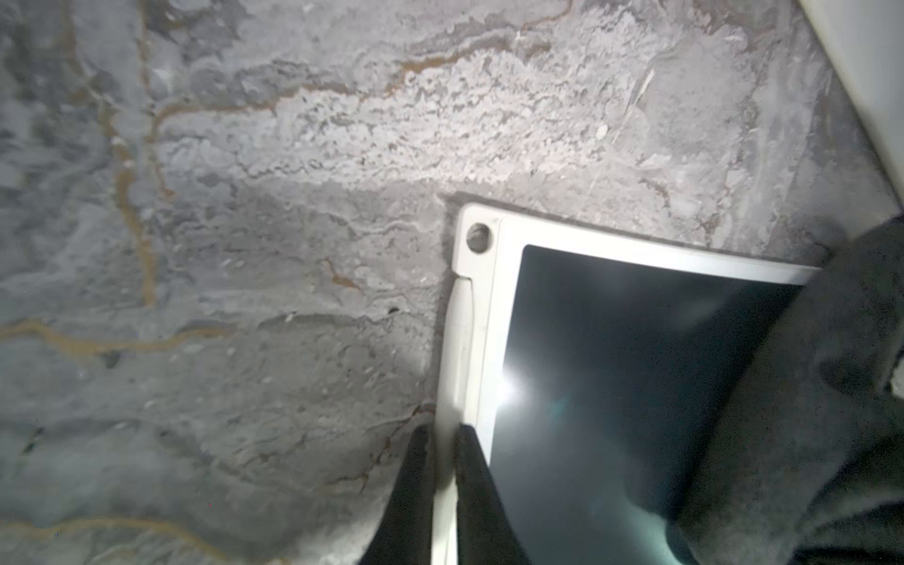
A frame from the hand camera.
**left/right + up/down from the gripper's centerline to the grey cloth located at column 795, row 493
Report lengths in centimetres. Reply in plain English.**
Move the gripper 13.1cm to the right and 3.6cm down.

